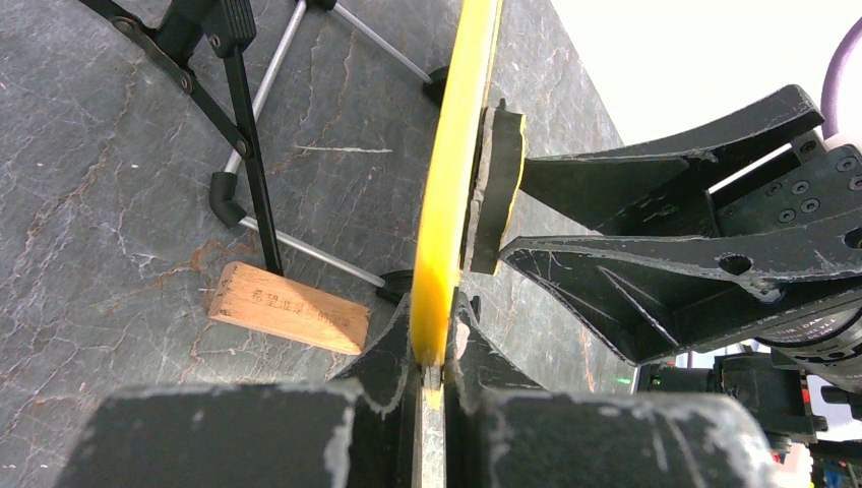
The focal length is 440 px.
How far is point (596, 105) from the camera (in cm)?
54.5
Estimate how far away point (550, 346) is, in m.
0.378
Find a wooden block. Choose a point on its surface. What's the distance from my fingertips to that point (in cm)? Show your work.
Where the fingertips would meet: pixel (431, 300), depth: about 14.9 cm
Wooden block: pixel (261, 302), depth: about 19.5 cm
Ahead = object depth - fingertip depth = 19.5 - 14.9 = 4.6 cm
Right of the fingertips: about -7.6 cm
Down from the fingertips: about 0.7 cm
Distance = sqrt(ahead^2 + right^2 + down^2) = sqrt(4.6^2 + (-7.6)^2 + 0.7^2) = 8.9 cm
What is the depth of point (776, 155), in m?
0.194
